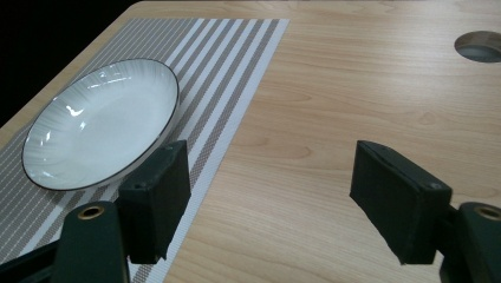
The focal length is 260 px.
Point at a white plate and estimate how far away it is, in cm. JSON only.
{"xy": [102, 126], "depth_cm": 31.2}
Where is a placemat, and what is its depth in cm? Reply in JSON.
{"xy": [216, 51], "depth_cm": 34.7}
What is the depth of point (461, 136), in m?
0.209
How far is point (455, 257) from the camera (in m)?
0.062
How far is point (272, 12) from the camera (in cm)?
37.3
